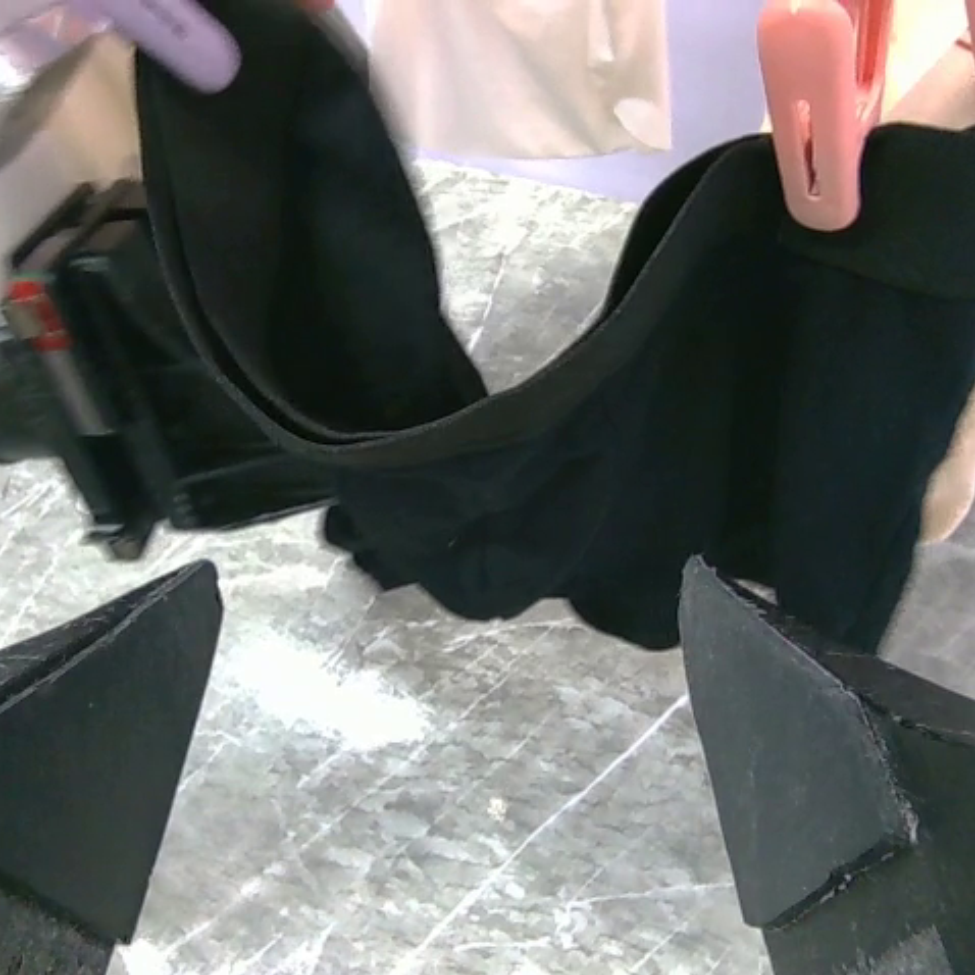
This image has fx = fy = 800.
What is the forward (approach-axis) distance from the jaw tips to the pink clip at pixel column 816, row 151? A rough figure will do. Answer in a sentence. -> The pink clip at pixel column 816, row 151 lies ahead of the gripper tips, along the gripper axis, by 9 centimetres.
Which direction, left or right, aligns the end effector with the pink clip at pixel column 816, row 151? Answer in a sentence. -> Horizontally, the pink clip at pixel column 816, row 151 is offset from the gripper to the right.
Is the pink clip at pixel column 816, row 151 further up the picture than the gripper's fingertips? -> Yes.
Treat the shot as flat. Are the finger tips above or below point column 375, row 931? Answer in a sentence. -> In the shot, the finger tips are above point column 375, row 931.
